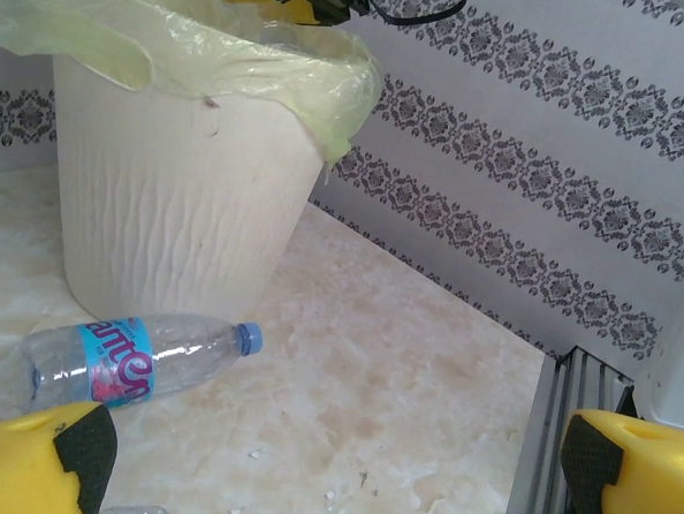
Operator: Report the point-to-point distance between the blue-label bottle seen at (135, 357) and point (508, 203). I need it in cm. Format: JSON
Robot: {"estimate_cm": 58.6}
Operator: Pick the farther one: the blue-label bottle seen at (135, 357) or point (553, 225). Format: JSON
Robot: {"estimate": "point (553, 225)"}
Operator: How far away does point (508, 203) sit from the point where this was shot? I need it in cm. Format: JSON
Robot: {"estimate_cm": 71.7}
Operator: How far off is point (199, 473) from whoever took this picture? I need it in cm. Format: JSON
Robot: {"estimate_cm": 35.6}
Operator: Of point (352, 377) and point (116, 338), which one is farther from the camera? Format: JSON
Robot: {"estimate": "point (352, 377)"}
